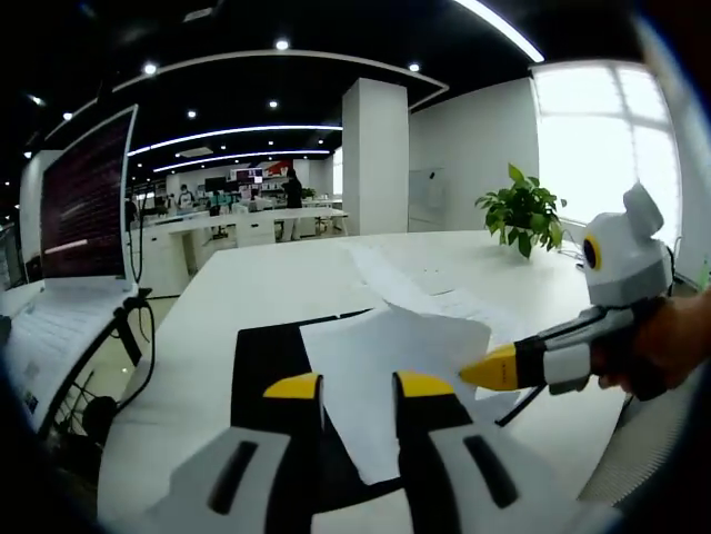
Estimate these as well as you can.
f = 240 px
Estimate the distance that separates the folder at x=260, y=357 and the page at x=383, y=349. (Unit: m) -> ~0.182 m
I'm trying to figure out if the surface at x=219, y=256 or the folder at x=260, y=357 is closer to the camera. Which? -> The folder at x=260, y=357
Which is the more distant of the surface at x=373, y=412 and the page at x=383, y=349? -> The page at x=383, y=349
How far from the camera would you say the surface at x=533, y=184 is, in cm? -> ~75.2 cm
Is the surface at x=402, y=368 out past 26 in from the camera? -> No
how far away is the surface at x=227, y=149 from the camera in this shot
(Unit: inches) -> ~203.5 in
